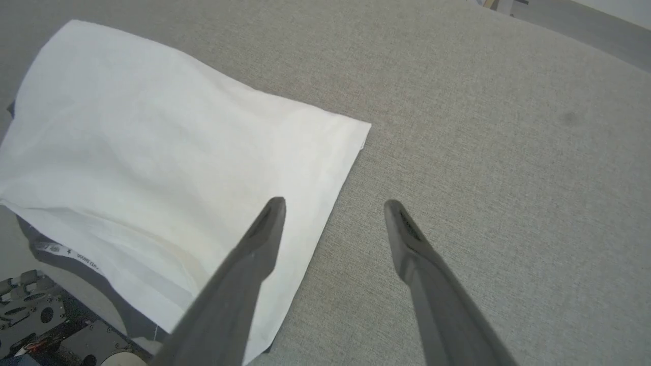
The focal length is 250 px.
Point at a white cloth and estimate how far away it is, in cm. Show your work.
Location: (152, 151)
Edge pixels: (121, 294), (210, 68)
Apparent size = sqrt((210 - 121)**2 + (294 - 68)**2) = 243 px
Actual size ~ 21.0 cm
Distance from the camera = focal length * actual size / apparent size = 250 * 21.0 / 243 = 21.6 cm
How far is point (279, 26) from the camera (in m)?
0.28
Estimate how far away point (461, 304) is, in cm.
6.1
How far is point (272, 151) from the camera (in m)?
0.22
